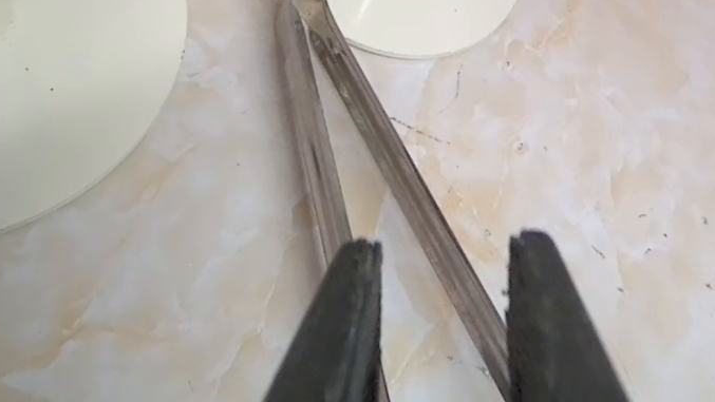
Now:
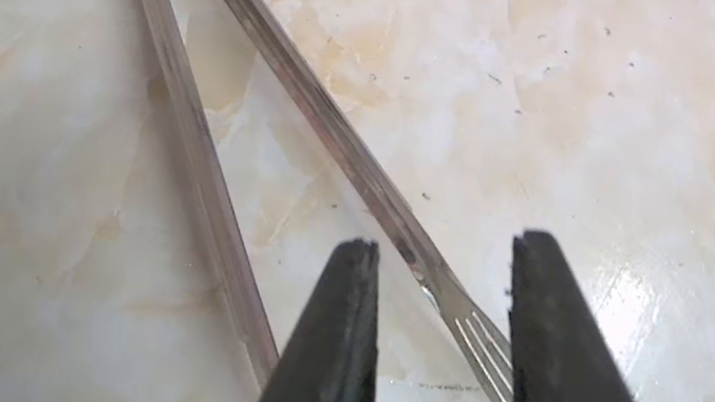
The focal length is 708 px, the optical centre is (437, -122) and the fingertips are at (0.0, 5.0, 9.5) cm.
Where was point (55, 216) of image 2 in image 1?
[208, 324]
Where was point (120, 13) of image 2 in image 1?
[274, 136]
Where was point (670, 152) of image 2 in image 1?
out of view
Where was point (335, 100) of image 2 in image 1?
[460, 246]
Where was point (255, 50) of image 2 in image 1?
[386, 189]
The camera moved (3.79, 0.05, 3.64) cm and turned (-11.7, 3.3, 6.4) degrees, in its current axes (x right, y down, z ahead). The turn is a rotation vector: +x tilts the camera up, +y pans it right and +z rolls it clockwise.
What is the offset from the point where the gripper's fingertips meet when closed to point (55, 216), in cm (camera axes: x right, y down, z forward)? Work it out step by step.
Same point in image 1: (208, 324)
Lens distortion: small
With the camera's turn undone = (208, 324) rotated by (11.7, -3.3, -6.4) degrees = (227, 171)
Parallax in x = 227 - 55 = 172 px
Pixels from centre = 227 - 437 = -210 px
Depth = (focal length × move right - pixels from centre × move ahead) / parallax = (708 × 3.79 - (-210) × 3.64) / 172 = (2683.32 - (-764.4)) / 172 = 3447.72 / 172 = 20.0 cm
Right of the camera ≈ -10.8 cm
Down from the camera ≈ 9.0 cm
Offset = (right, down, depth) - fingertips = (-10.8, 9.0, 20.0) - (0.0, 5.0, 9.5) = (-10.8, 4.0, 10.5) cm
Would closing now pinch that exact spot? no
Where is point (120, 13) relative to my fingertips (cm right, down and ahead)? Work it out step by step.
Same point in image 1: (274, 136)
Lens distortion: small
With the camera's turn undone = (274, 136) rotated by (11.7, -3.3, -6.4) degrees = (261, 2)
Parallax in x = 261 - 120 = 141 px
Pixels from centre = 261 - 437 = -176 px
Depth = (focal length × move right - pixels from centre × move ahead) / parallax = (708 × 3.79 - (-176) × 3.64) / 141 = (2683.32 - (-640.64)) / 141 = 3323.96 / 141 = 23.6 cm
Right of the camera ≈ -10.5 cm
Down from the camera ≈ 4.2 cm
Offset = (right, down, depth) - fingertips = (-10.5, 4.2, 23.6) - (0.0, 5.0, 9.5) = (-10.5, -0.8, 14.1) cm
Would closing now pinch that exact spot? no
